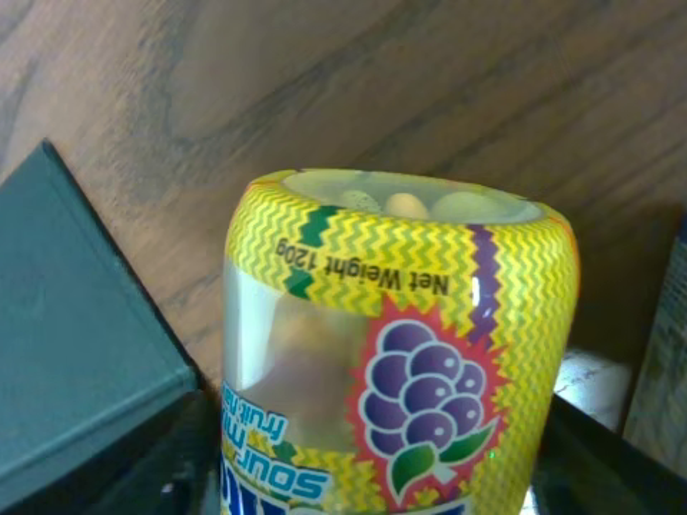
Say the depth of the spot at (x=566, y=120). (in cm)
9.2
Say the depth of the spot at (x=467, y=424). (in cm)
6.5
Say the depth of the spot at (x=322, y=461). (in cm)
6.7
